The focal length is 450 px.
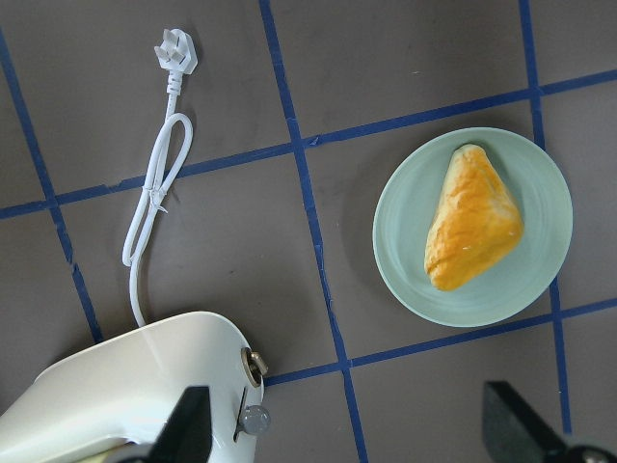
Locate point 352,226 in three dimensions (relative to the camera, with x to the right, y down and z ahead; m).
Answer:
(0.043, -0.005, 0.457)

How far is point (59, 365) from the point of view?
0.445m

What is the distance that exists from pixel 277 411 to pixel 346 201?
246mm

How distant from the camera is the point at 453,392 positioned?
50.2 centimetres

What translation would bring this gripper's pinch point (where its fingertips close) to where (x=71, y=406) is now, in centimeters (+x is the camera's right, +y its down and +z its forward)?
(-19.4, 7.6, 18.1)

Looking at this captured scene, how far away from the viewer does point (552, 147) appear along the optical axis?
449 mm

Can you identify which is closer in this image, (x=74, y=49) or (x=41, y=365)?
(x=74, y=49)

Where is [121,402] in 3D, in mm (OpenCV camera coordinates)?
(-135, 123, 321)

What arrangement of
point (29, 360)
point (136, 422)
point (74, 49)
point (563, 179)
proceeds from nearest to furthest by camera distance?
1. point (136, 422)
2. point (74, 49)
3. point (563, 179)
4. point (29, 360)

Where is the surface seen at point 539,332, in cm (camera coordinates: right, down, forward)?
(25.1, 11.1, 49.2)

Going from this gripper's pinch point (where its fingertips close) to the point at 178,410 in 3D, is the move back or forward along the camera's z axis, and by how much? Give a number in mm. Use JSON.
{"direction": "back", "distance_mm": 33}

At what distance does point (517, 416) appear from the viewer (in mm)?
121

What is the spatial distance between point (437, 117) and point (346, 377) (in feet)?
0.951

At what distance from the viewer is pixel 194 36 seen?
41.2 cm

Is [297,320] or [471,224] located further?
[297,320]

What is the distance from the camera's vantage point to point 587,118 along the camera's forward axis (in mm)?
445

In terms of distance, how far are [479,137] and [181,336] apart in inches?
13.21

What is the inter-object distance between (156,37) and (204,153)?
11.2cm

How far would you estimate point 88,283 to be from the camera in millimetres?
456

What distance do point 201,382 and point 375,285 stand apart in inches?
8.06

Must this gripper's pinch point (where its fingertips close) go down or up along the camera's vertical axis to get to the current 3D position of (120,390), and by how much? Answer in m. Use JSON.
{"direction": "down", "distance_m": 0.063}

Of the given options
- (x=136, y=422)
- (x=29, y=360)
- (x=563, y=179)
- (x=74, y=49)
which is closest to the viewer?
(x=136, y=422)

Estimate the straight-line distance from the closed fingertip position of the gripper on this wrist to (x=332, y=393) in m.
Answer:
0.357

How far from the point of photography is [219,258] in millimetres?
457

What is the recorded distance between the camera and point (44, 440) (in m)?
0.316

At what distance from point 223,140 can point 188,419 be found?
0.344m

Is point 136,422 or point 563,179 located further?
point 563,179
